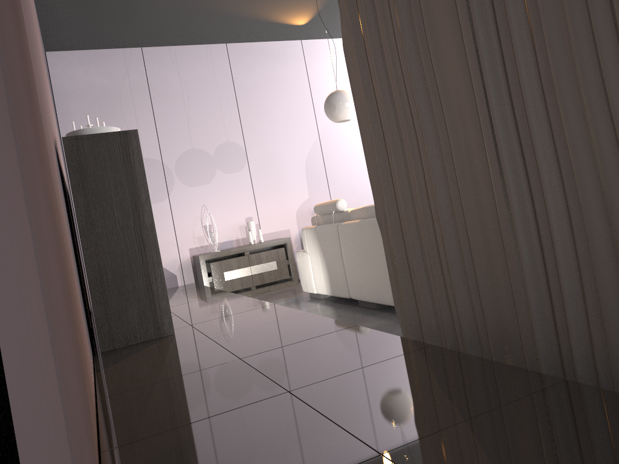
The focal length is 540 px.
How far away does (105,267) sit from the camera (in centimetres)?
265

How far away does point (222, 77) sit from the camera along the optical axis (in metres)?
6.45

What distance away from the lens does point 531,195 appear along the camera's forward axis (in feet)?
4.77

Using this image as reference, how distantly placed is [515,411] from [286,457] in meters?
0.48

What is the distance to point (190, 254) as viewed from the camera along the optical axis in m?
6.13

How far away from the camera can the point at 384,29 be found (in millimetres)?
1910

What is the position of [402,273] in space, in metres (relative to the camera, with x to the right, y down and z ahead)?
(0.36, 0.26, 2.07)

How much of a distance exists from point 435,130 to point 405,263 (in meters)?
0.56

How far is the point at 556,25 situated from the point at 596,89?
190 millimetres

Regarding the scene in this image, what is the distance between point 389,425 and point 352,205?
585 cm

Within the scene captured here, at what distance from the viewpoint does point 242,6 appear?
551cm

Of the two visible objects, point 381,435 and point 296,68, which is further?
point 296,68

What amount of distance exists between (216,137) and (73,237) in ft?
11.2

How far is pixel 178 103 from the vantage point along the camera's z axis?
622 cm

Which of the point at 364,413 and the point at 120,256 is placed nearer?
the point at 364,413

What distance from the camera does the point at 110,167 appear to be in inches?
106

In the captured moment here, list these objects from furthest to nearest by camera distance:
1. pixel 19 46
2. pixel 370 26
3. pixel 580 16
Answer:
pixel 370 26
pixel 580 16
pixel 19 46

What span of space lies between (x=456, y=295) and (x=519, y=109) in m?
0.65

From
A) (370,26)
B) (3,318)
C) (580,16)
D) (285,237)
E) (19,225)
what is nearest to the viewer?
(3,318)

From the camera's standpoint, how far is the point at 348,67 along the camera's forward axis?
218 centimetres

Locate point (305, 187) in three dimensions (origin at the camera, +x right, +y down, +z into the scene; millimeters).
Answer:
(-49, -226, 6742)

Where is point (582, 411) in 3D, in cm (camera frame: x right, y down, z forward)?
(54, 41, 106)

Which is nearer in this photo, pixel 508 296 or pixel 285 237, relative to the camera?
pixel 508 296
